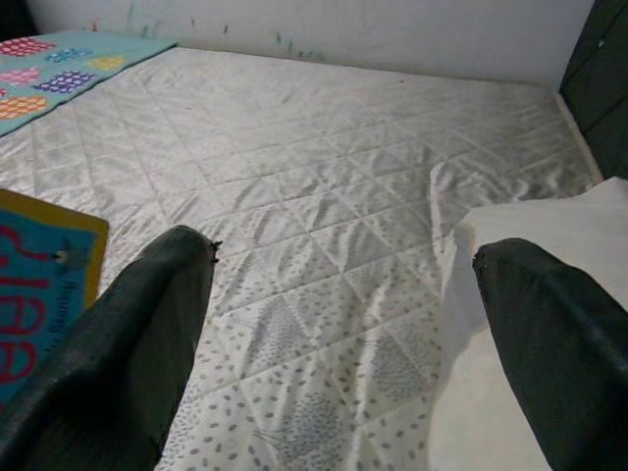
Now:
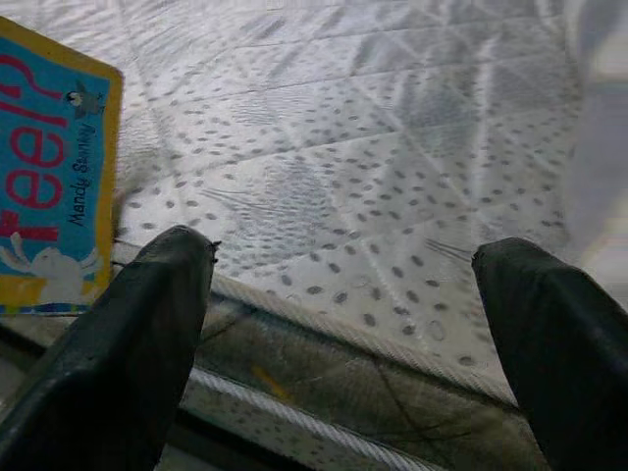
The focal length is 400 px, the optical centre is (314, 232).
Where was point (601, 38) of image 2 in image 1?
[443, 376]
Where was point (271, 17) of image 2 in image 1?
hidden
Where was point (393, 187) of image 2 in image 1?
out of view
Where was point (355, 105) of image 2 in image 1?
[237, 433]
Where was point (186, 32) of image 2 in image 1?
hidden
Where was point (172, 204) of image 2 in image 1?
out of view
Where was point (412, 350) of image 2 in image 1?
out of view
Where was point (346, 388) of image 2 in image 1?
out of view
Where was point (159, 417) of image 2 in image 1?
on the gripper
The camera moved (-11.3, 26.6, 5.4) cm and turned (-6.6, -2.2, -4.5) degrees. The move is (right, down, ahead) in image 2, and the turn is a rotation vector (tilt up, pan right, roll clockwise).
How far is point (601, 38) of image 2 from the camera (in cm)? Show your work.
Match in image 1: (443, 376)
Lens distortion: small
Corrected for the turn = (443, 376) rotated by (6.6, 2.2, 4.5) degrees = (446, 337)
Parallax in y = 337 - 38 = 299 px
Pixels from centre = 337 - 232 = 105 px
Depth = (focal length * move down - pixels from centre * move ahead) / parallax = (400 * 26.6 - 105 * 5.4) / 299 = (10640 - 567) / 299 = 10073 / 299 = 33.7 cm
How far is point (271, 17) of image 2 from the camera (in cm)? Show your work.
Match in image 1: hidden, so can't triangulate
Depth by eye ≈ 51.1 cm
